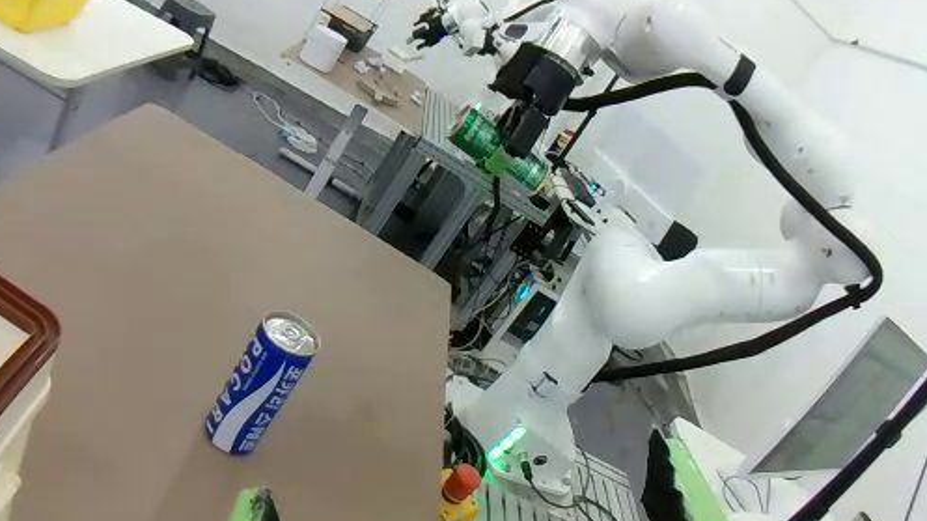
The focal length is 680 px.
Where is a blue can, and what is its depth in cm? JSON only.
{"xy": [260, 385], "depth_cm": 53.1}
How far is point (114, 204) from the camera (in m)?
0.752
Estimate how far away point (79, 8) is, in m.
1.081
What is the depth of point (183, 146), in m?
0.966
